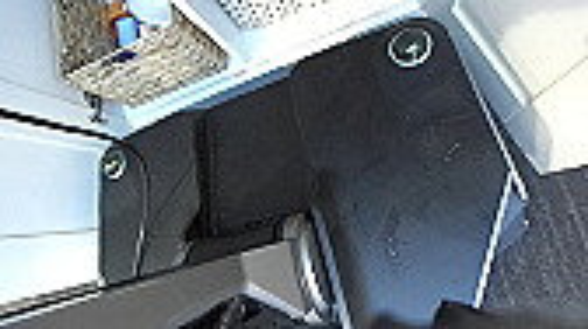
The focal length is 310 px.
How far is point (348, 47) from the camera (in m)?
0.452
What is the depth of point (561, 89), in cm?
36.3
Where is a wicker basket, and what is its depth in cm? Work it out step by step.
Pixel: (180, 57)
Edges: (61, 52), (222, 52)
Size in pixels = 222 - 61 = 161 px
Real size ≈ 35.6 cm
Depth = focal length * real size / size in pixels = 310 * 35.6 / 161 = 68.5 cm
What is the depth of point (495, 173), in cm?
34.8
